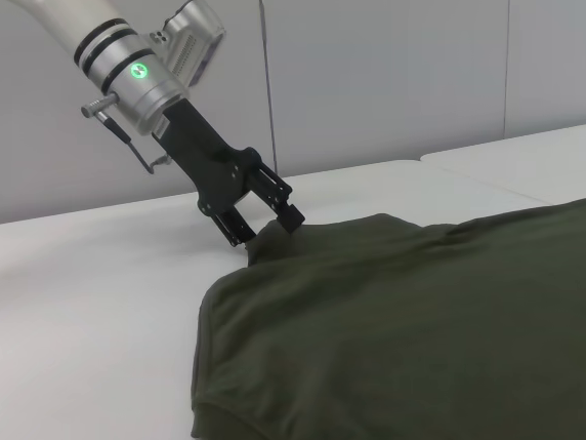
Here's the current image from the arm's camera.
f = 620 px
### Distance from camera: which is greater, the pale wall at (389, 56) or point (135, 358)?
the pale wall at (389, 56)

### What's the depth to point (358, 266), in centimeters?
51.2 centimeters

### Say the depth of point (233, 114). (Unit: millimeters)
833 millimeters

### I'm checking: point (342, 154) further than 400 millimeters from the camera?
yes

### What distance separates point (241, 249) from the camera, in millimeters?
604 millimeters

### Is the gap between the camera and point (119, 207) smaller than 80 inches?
yes

